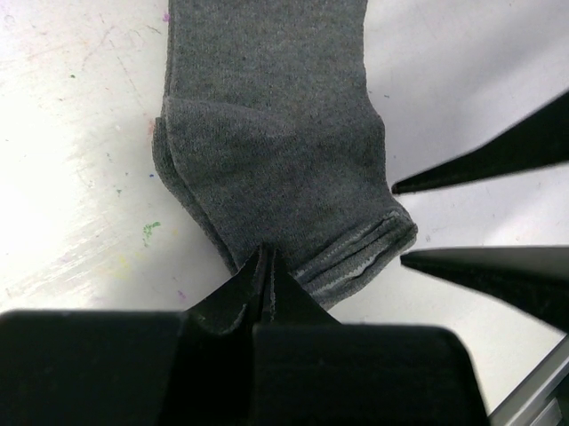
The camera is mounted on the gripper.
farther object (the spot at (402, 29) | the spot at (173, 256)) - The spot at (402, 29)
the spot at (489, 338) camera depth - 22 centimetres
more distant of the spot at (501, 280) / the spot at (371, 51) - The spot at (371, 51)
